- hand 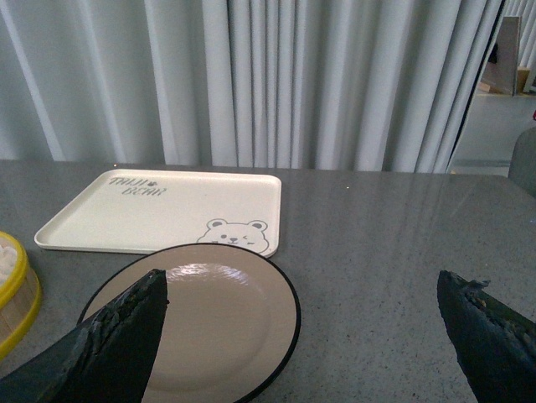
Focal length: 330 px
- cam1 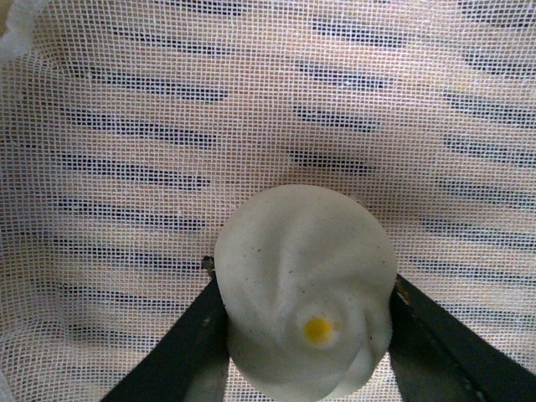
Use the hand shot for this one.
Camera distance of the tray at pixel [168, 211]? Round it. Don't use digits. Fifty-nine centimetres
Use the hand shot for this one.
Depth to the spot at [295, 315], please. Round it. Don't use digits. Thirty-four centimetres
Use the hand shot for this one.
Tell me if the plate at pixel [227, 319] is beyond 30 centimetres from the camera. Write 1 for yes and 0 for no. 1
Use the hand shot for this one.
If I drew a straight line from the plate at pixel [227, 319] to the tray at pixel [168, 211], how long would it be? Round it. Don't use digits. Twenty-eight centimetres
